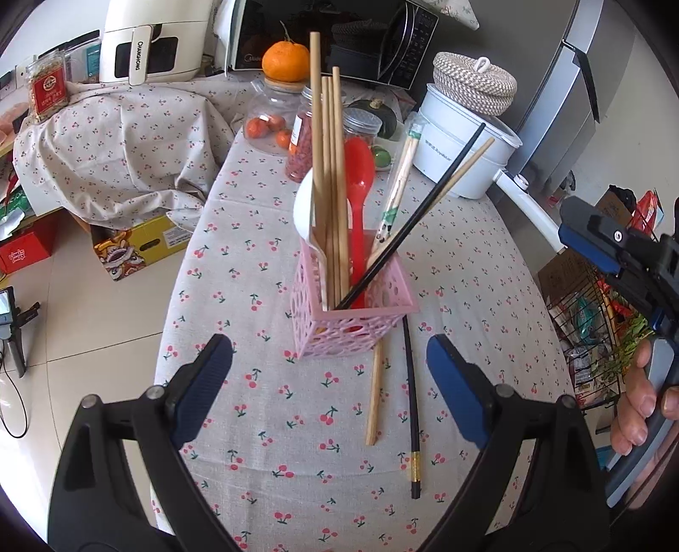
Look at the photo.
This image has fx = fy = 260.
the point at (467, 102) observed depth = 13.3 inches
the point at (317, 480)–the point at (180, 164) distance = 22.6 inches
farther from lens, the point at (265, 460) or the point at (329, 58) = the point at (329, 58)
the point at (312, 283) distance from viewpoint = 6.4 inches
